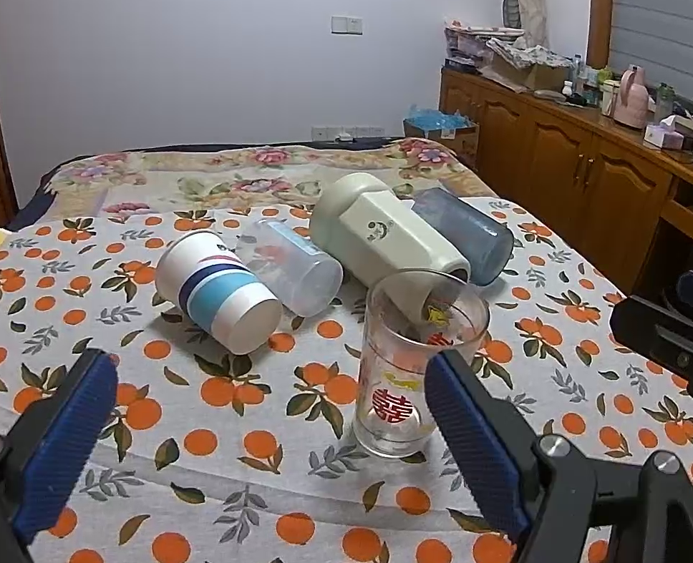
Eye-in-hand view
Would you say the point at (291, 215) sits under 0.3 m away from the camera? Reply YES or NO.
NO
So how far away from us is the point at (405, 407) in this picture? A rough figure will do. Reply in plain English.
I'd estimate 0.2 m.
Pick the farther one: the point at (615, 109) or the point at (265, 66). Reply in plain English.
The point at (265, 66) is more distant.
distance from the point at (398, 26) to the point at (514, 76)? A rough figure will do. Reply in plain English.
Looks like 0.7 m.
Can you tell how far the point at (516, 280) is from the camera? A rough figure will do. Reply in plain English.
Roughly 0.4 m from the viewpoint.
